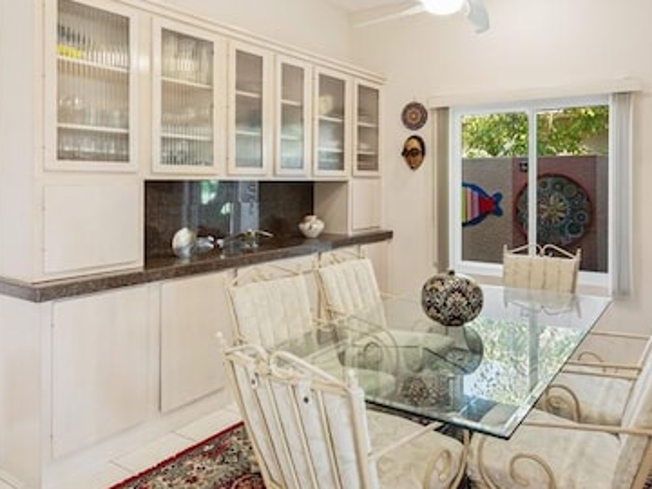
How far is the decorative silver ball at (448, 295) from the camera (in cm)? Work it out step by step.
Edges: (419, 298), (484, 298)
Actual size ~ 30.1 cm
Apparent size = 484 - 419 = 65 px
Focal length ~ 530 px
Depth = focal length * actual size / apparent size = 530 * 30.1 / 65 = 245.4 cm
